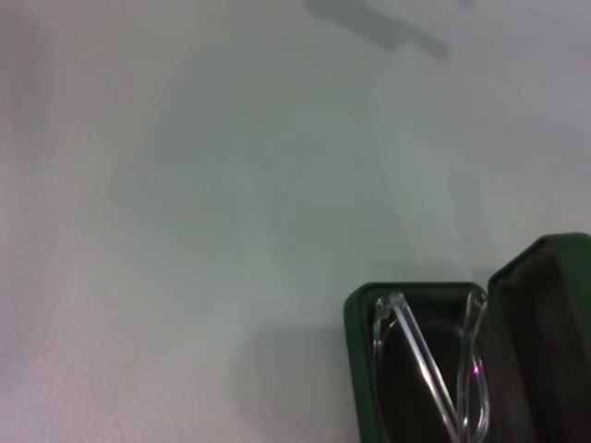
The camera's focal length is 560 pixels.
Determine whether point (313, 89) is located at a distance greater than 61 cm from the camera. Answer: Nope
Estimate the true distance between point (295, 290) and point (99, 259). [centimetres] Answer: 7.9
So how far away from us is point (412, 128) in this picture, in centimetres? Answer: 29.4
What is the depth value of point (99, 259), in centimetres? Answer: 21.5
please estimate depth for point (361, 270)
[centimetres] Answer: 25.0
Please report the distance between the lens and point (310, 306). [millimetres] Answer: 235
